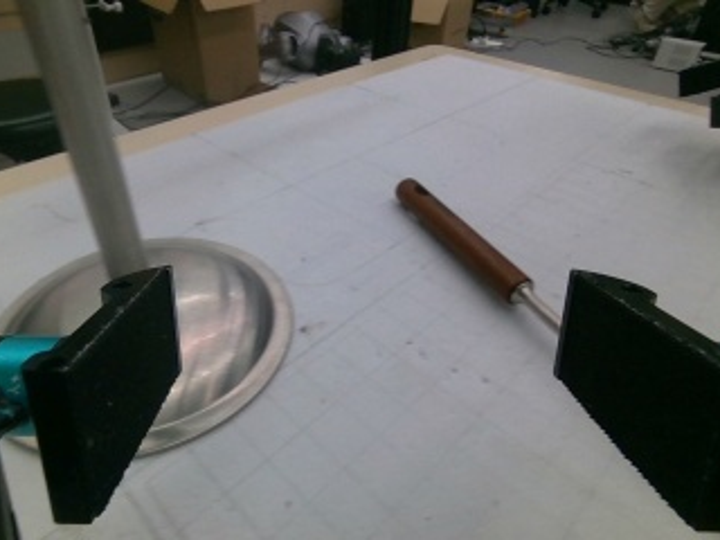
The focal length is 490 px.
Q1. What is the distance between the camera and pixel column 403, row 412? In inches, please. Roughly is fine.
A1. The camera is 8 in from pixel column 403, row 412.

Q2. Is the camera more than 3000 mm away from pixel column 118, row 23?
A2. No

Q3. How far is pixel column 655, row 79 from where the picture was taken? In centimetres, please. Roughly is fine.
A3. It's 285 cm away.

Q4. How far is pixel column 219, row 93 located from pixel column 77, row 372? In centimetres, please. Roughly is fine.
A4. approx 238 cm

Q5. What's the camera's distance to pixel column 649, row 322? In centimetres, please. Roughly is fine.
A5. It's roughly 8 cm from the lens.

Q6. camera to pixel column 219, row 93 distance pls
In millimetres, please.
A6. Roughly 2208 mm.

